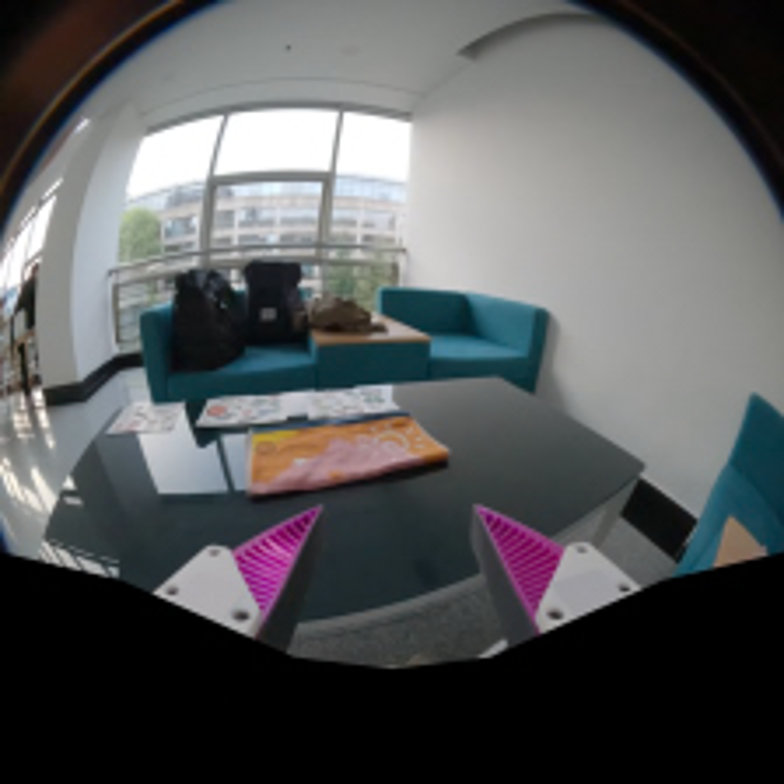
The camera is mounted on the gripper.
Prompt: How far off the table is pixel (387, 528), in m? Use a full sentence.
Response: Measured up from the table, pixel (387, 528) is at 0.000 m.

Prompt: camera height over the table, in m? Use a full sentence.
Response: The camera is 0.318 m above the table.

